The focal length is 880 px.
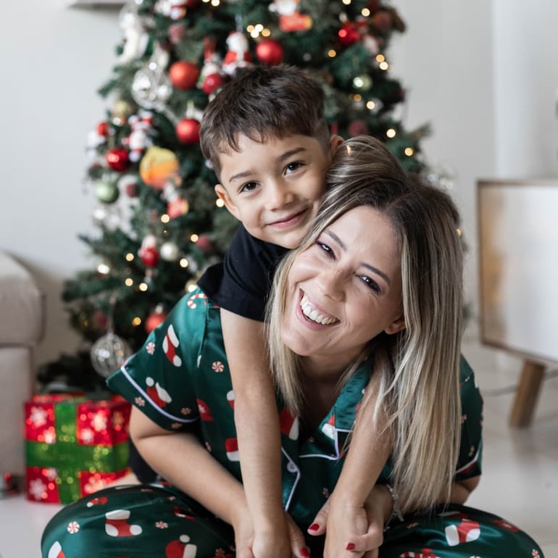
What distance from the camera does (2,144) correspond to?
2.65 meters

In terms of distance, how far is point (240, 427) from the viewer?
120cm

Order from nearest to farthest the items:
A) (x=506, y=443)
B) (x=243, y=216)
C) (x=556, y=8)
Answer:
(x=243, y=216)
(x=506, y=443)
(x=556, y=8)

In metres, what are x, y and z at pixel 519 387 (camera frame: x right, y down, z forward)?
(0.68, 0.30, 2.47)

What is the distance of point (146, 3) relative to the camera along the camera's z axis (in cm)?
228

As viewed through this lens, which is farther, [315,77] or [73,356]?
[73,356]

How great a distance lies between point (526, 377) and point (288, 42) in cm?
113

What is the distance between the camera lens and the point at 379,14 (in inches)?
88.9

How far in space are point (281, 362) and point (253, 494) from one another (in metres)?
0.18

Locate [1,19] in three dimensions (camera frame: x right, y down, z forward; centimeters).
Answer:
(-82, -77, 261)

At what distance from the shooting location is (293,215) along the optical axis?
1197 mm

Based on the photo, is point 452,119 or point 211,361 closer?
point 211,361

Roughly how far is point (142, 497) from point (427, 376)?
1.52ft

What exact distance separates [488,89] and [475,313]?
0.86 m

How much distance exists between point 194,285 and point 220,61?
573 mm

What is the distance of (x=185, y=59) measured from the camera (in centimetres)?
216

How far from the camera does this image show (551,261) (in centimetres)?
225

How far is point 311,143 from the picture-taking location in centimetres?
121

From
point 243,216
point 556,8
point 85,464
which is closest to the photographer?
point 243,216

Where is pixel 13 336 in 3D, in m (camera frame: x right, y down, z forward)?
(-0.62, 0.13, 2.06)

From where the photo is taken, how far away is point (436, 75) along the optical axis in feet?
10.7

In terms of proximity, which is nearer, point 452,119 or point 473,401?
point 473,401

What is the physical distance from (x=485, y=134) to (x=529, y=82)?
32cm
